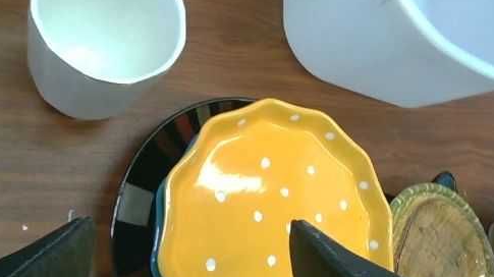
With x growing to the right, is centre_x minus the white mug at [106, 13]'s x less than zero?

No.

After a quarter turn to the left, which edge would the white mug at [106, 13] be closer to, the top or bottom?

Bottom.

